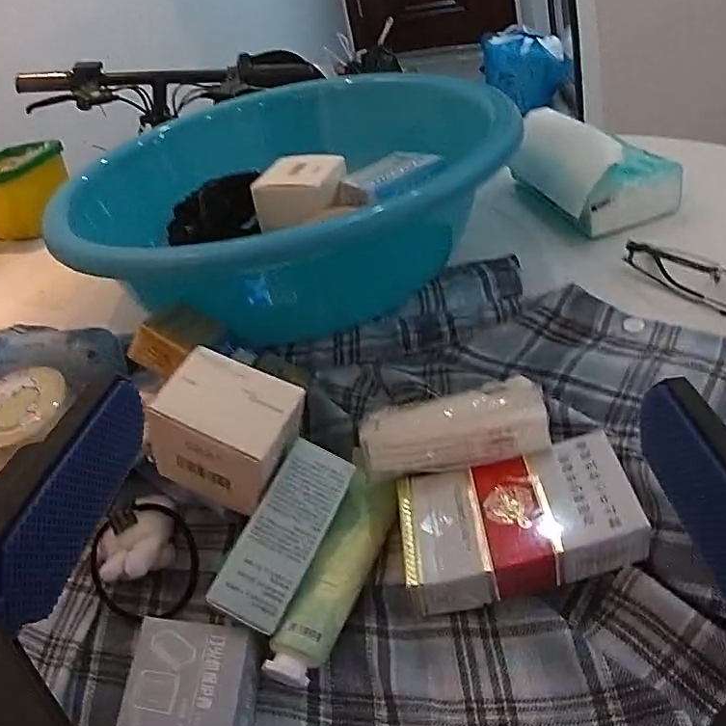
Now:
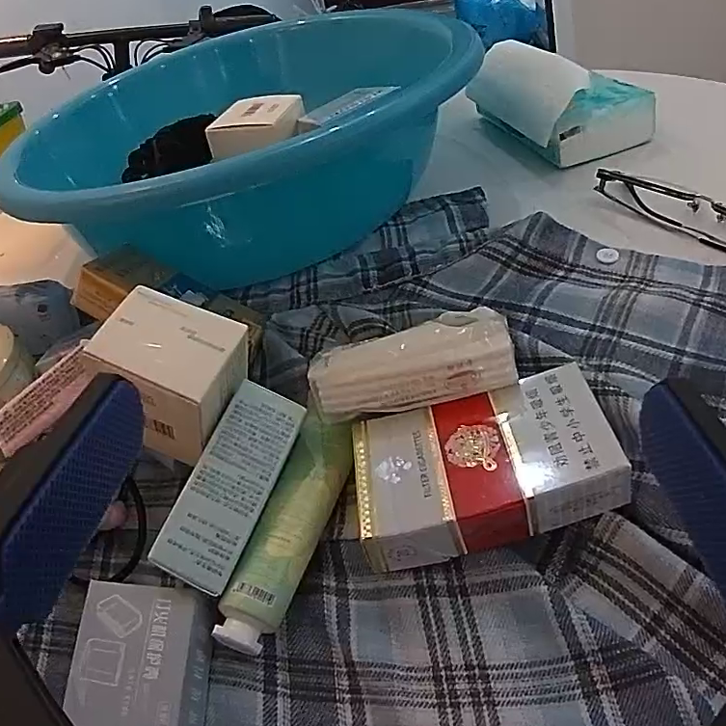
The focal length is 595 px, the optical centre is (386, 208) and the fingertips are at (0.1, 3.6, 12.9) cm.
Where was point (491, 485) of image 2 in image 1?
[524, 540]
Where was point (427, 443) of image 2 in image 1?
[467, 501]
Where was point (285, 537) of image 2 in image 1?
[333, 582]
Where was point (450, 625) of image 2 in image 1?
[482, 663]
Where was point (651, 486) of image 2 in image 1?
[666, 543]
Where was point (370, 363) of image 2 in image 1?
[417, 427]
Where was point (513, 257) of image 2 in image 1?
[545, 326]
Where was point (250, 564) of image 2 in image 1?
[300, 606]
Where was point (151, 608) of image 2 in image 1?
[205, 644]
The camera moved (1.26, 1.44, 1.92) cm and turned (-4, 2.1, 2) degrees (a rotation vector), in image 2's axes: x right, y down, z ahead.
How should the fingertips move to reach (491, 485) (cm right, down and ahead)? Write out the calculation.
Same point in image 1: (524, 540)
Lens distortion: too large to triangulate
Depth ≈ 16.9 cm
Right of the camera ≈ 3.3 cm
Down from the camera ≈ 8.7 cm
Offset = (right, down, depth) − fingertips = (3.3, 8.7, 16.9) − (0.1, 3.6, 12.9) = (3.2, 5.1, 4.0) cm
Would the fingertips close on that exact spot? no
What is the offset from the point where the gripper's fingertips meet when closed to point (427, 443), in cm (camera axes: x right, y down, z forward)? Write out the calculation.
Same point in image 1: (467, 501)
Lens distortion: too large to triangulate
Depth ≈ 19.2 cm
Right of the camera ≈ 1.4 cm
Down from the camera ≈ 8.1 cm
Offset = (right, down, depth) − fingertips = (1.4, 8.1, 19.2) − (0.1, 3.6, 12.9) = (1.3, 4.5, 6.3) cm
Would the fingertips close on that exact spot? no
